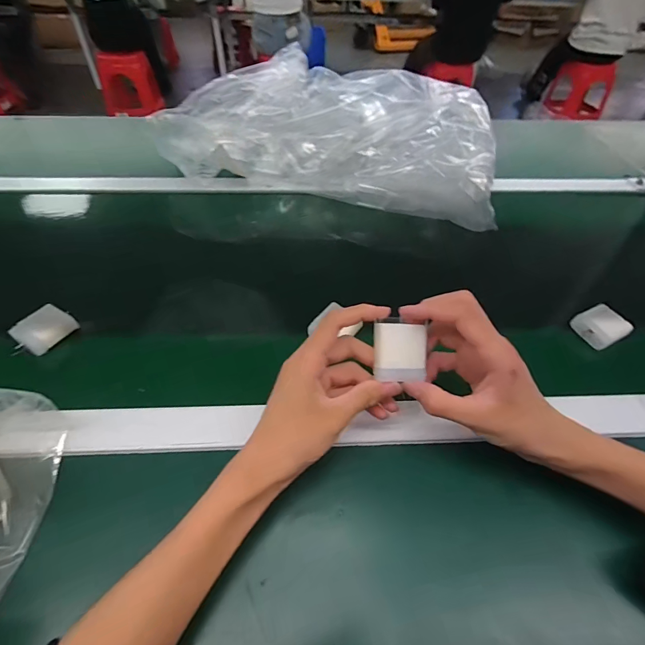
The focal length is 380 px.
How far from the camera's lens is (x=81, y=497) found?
0.33m

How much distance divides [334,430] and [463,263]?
18.24 inches

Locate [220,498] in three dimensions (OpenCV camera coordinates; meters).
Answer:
(-0.066, 0.115, 0.246)

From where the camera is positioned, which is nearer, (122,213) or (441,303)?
(441,303)

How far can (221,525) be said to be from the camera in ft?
0.79

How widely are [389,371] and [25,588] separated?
0.31 m

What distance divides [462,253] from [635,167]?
408 mm

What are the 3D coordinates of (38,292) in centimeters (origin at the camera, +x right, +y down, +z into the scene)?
(-106.7, -11.2, 143.1)

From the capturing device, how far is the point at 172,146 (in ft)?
1.96

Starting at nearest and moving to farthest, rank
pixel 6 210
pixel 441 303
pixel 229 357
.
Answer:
pixel 441 303 < pixel 229 357 < pixel 6 210

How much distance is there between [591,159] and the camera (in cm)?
77.7

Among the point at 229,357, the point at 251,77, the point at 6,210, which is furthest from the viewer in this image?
the point at 6,210

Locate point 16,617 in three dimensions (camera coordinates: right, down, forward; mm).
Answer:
(-216, 209, 269)

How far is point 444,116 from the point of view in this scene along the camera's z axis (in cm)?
60.2

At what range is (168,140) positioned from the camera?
59.0cm

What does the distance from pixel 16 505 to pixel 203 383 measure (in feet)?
1.28

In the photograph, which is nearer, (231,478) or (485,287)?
(231,478)

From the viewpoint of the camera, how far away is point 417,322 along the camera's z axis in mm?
299

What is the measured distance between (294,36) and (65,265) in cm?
181.3

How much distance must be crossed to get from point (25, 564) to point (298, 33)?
2.71 meters

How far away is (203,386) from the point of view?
67.2 cm

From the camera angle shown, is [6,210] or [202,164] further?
[6,210]

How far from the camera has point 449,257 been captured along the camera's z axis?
64.7cm
